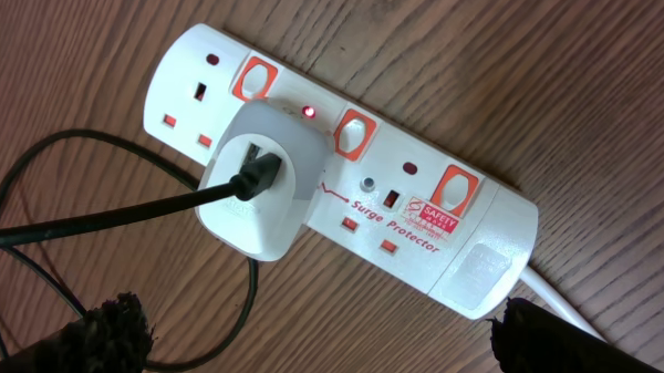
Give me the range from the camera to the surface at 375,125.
~0.170 m
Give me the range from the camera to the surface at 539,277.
~0.184 m
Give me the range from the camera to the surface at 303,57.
~0.189 m
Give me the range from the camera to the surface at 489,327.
~0.207 m
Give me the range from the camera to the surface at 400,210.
~0.172 m
